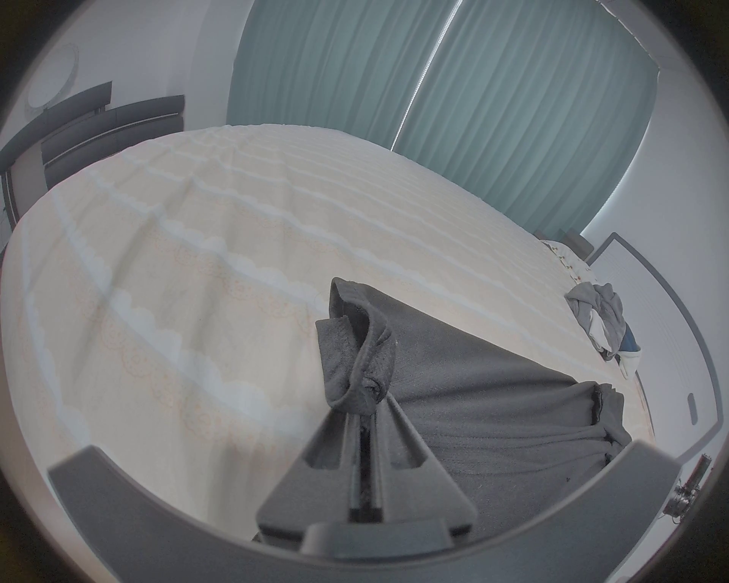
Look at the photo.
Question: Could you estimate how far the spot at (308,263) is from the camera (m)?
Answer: 0.156

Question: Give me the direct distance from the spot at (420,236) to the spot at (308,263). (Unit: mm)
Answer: 176

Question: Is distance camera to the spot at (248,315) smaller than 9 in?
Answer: yes

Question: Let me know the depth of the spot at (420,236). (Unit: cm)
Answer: 26.7

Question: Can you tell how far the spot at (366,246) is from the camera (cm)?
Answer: 20.2

